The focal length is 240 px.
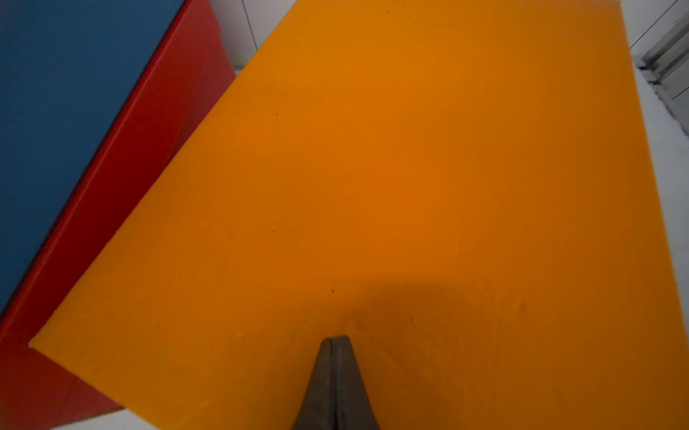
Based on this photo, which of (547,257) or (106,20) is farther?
(106,20)

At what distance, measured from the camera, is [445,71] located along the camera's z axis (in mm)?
160

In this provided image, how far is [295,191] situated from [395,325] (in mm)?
78

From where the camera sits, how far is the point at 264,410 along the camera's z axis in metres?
0.09

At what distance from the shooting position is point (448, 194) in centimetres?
12.4

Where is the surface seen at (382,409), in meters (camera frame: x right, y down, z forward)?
(0.017, 0.069, 0.091)

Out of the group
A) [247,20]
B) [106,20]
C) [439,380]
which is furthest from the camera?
[247,20]

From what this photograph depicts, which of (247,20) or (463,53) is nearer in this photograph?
(463,53)

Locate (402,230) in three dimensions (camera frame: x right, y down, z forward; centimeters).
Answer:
(3.2, 0.7, 11.8)

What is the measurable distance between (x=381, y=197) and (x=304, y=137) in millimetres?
58

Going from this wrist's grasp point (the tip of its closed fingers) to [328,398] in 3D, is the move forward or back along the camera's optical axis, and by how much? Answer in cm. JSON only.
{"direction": "back", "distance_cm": 3.0}

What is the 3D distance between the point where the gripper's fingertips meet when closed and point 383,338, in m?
0.02

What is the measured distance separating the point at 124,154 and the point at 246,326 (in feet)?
0.49

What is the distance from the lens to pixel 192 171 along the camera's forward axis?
138 millimetres

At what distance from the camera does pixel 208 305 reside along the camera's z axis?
109 millimetres

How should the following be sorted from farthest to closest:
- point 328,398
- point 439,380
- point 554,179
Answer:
point 554,179, point 439,380, point 328,398

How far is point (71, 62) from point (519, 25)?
11.48 inches

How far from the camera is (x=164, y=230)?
0.12 m

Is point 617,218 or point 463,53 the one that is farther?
point 463,53

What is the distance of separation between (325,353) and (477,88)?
0.17 metres

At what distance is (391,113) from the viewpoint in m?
0.15

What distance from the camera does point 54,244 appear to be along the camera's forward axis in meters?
0.13

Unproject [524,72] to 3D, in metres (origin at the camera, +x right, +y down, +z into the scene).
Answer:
(0.122, -0.086, 0.156)

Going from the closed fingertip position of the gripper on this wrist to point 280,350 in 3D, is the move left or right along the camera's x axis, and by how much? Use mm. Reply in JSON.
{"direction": "left", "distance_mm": 24}

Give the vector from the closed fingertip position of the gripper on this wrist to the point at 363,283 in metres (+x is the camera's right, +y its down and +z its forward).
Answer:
(0.011, -0.021, 0.015)

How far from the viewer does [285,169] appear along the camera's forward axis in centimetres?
13.6

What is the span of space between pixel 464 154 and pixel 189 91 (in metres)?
0.24
